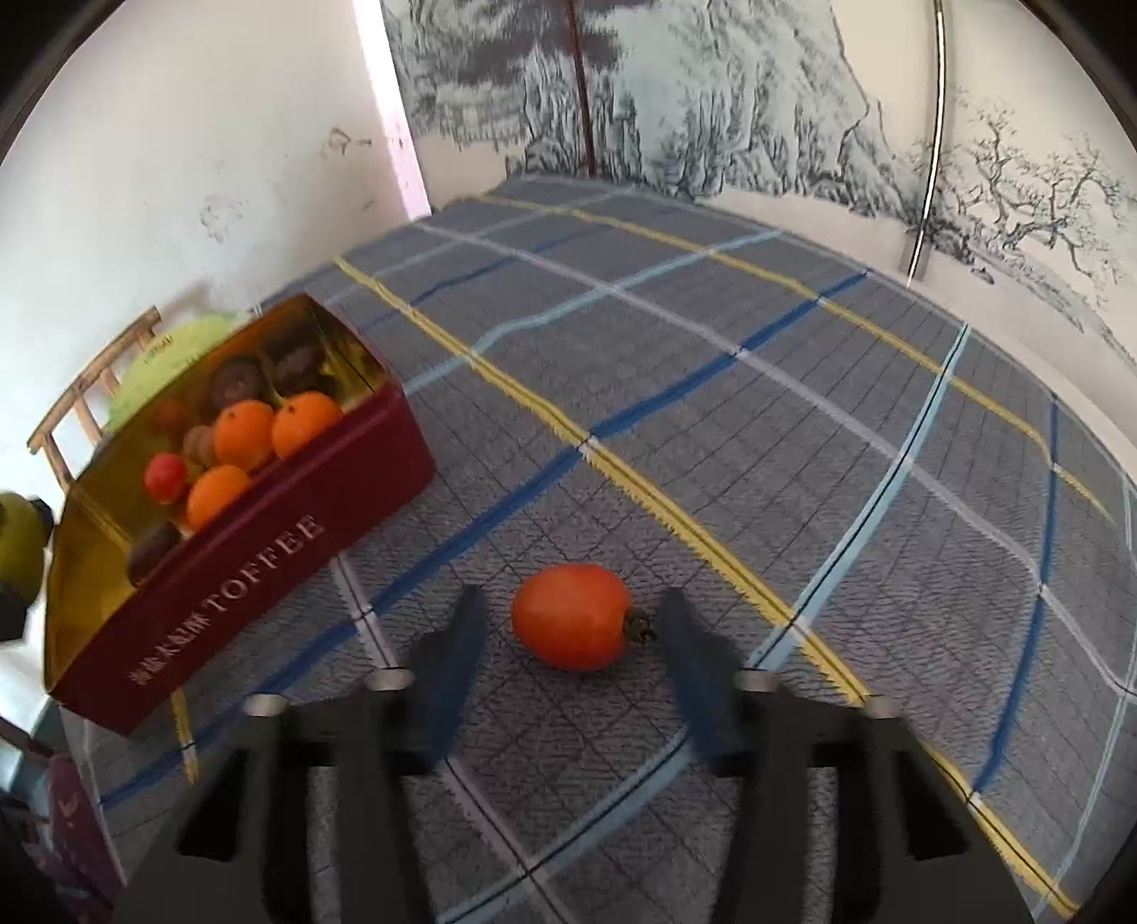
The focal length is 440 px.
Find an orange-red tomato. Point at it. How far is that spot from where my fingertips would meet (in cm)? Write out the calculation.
Where the fingertips would meet: at (573, 602), depth ≈ 12.9 cm
Orange-red tomato: at (570, 626), depth ≈ 10.9 cm
Forward = object depth − fingertip depth = 10.9 − 12.9 = -2.0 cm
Right of the fingertips ≈ -0.1 cm
Down from the fingertips ≈ 0.1 cm
Straight-line distance = √(forward² + right² + down²) = √((-2.0)² + (-0.1)² + 0.1²) = 2.0 cm
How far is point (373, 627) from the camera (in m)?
0.14
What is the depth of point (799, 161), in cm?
37.9
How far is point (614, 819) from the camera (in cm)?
9.4
